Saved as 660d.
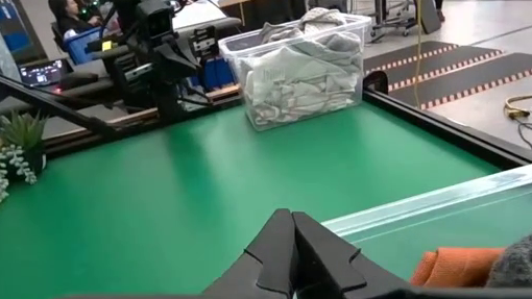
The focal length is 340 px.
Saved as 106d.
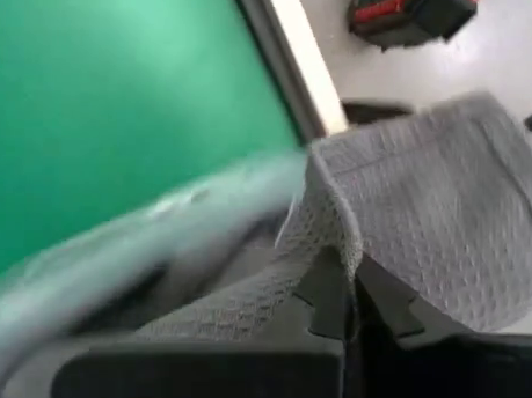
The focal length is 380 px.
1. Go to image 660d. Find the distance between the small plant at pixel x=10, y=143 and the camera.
~59.9 centimetres
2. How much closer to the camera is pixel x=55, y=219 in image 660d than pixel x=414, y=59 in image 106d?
68.0 centimetres
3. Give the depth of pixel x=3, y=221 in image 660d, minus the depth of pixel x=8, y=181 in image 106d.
25.1 centimetres
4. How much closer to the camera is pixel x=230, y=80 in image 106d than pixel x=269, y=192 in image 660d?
17.7 centimetres
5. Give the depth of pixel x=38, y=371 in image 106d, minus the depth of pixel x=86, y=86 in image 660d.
-87.1 centimetres
